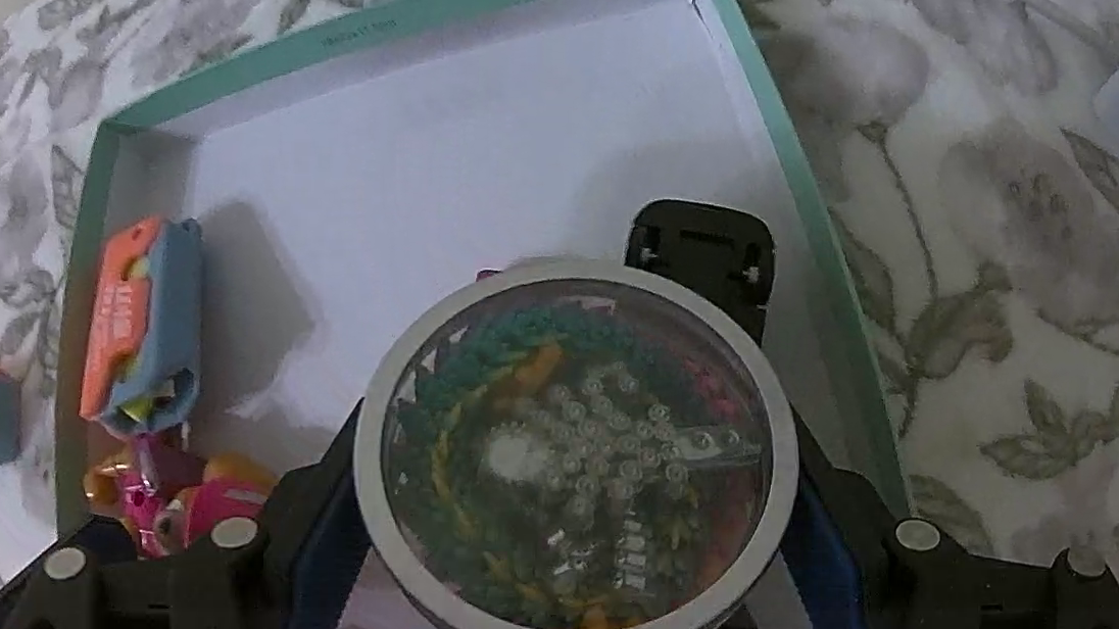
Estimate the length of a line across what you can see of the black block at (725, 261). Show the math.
Physical span ~ 3.5 cm
Edge pixels: (641, 210), (771, 289)
Span in pixels = sqrt((771 - 641)**2 + (289 - 210)**2) = 152 px
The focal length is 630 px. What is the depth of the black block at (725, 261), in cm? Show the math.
Distance from the camera = focal length * physical span / span in pixels = 630 * 3.5 / 152 = 14.5 cm
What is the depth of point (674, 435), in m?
0.097
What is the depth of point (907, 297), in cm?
15.7
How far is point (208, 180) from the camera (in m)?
0.205
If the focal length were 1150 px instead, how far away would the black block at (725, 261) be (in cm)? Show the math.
Distance from the camera = focal length * physical span / span in pixels = 1150 * 3.5 / 152 = 26.5 cm
